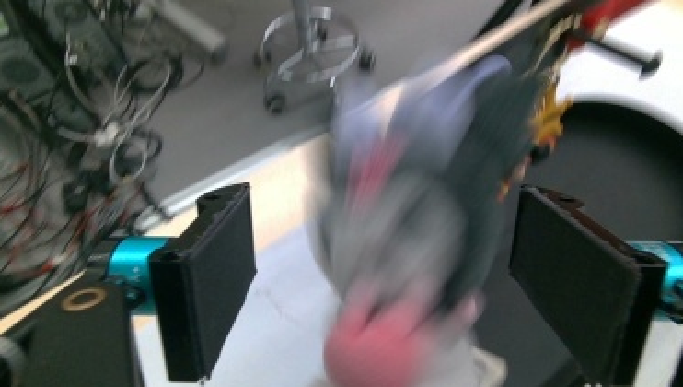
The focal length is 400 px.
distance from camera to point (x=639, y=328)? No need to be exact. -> 3 inches
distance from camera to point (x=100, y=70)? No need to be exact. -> 52 inches
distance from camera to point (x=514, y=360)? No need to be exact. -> 11 inches
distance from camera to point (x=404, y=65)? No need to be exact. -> 53 inches
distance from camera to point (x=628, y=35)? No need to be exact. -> 17 inches
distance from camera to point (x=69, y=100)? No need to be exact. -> 46 inches
